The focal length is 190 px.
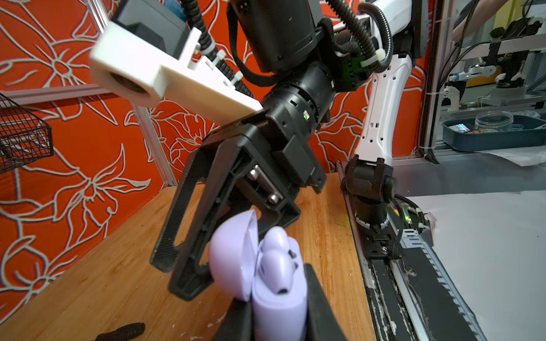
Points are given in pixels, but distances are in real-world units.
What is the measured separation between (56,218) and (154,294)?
1.244ft

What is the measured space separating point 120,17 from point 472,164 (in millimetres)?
811

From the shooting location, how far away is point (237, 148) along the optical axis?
0.331 ft

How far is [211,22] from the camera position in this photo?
0.604 metres

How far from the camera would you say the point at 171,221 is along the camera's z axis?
134 mm

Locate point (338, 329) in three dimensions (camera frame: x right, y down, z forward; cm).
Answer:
(2.2, 4.9, 6.4)

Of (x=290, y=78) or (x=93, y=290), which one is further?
(x=93, y=290)

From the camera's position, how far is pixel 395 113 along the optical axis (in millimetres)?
356

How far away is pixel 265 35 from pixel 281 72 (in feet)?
0.102

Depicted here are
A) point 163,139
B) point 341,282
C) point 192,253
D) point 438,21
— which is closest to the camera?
point 192,253

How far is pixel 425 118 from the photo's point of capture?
59.7 centimetres

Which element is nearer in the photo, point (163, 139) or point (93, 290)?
point (93, 290)

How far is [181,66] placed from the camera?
103mm

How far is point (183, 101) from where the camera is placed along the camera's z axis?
0.127 metres

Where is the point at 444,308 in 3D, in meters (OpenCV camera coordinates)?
(0.249, 0.186, 0.278)

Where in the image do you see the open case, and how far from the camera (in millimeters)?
(281,311), 62 millimeters

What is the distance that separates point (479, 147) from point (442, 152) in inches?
3.63

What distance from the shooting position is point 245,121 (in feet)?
0.422
